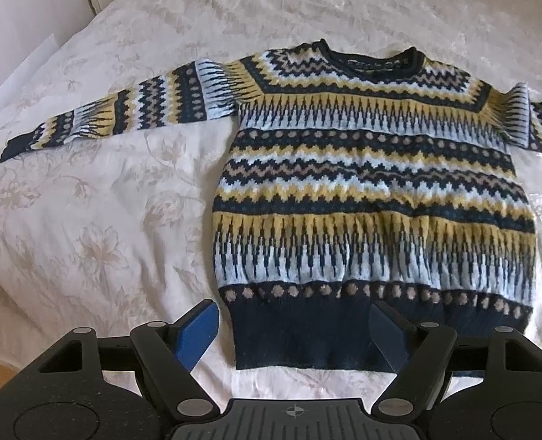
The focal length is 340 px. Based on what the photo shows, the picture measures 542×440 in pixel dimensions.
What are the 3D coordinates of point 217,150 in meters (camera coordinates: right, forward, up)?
(-0.070, 0.435, 0.091)

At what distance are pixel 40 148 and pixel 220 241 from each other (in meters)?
0.35

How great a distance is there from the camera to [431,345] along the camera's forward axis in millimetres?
82

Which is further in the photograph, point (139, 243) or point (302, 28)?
point (302, 28)

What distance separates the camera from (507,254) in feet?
1.00

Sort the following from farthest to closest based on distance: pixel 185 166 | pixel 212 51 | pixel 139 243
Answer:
pixel 212 51 → pixel 185 166 → pixel 139 243

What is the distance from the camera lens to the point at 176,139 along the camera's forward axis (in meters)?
0.45

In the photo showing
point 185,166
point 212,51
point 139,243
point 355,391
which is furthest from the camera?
point 212,51

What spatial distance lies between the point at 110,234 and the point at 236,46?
406mm

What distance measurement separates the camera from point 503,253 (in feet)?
0.99

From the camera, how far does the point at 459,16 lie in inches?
24.88

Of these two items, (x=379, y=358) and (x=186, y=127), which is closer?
(x=379, y=358)

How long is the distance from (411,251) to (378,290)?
2.09 inches

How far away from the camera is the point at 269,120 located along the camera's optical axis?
0.45m

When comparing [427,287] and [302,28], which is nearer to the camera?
[427,287]

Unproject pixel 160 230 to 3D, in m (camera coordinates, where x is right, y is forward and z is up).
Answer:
(-0.123, 0.363, -0.011)

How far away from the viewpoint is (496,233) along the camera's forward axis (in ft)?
1.03

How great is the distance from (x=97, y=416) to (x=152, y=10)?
92.0 cm

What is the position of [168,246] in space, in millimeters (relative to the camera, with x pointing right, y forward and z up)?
(-109, 351, -28)

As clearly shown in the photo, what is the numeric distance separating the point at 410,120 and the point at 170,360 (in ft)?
1.48

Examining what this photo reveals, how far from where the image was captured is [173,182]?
0.41 meters

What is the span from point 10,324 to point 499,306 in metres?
0.54

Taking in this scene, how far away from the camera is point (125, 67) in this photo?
55.4 cm
